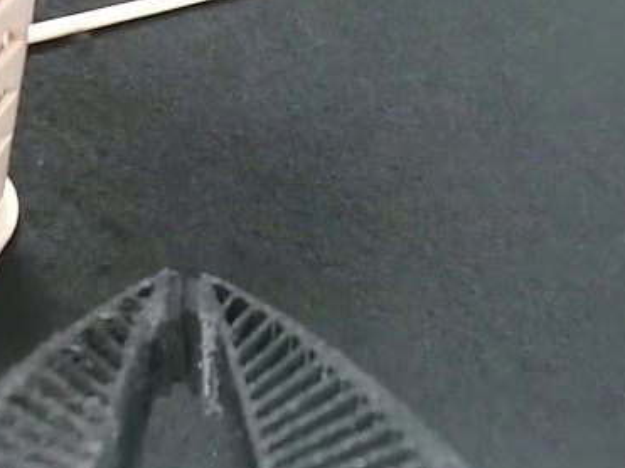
**In three-dimensional space, how far apart are the spot at pixel (x=120, y=39) and the spot at pixel (x=142, y=127)?**
0.037 m.

**In three-dimensional space, how far apart are the spot at pixel (x=236, y=211) and the spot at pixel (x=551, y=9)?**
0.201 m.

**In three-dimensional space, how far apart are the spot at pixel (x=304, y=61) and the spot at pixel (x=29, y=438)?**
0.202 m.

**The spot at pixel (x=551, y=9) and the spot at pixel (x=304, y=61): which of them is farther from the lens?**
The spot at pixel (x=551, y=9).

**camera to the spot at pixel (x=288, y=187) distance pls**
0.238 m.

**What's the range from the camera to the spot at pixel (x=236, y=211)?**
0.226 m.

